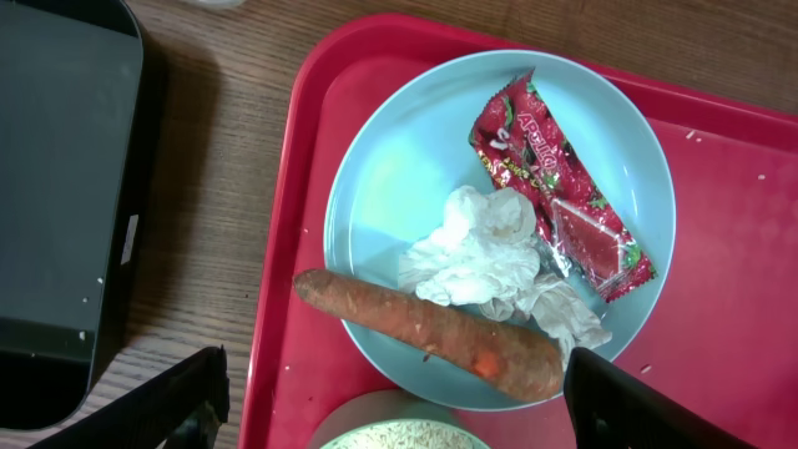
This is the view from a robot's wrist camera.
Moving the tray at column 718, row 334 horizontally to reach the plate at column 412, row 160: right or left?
Answer: left
To get to the plate at column 412, row 160, does the tray at column 718, row 334 need to travel up or down in the frame?
Answer: up
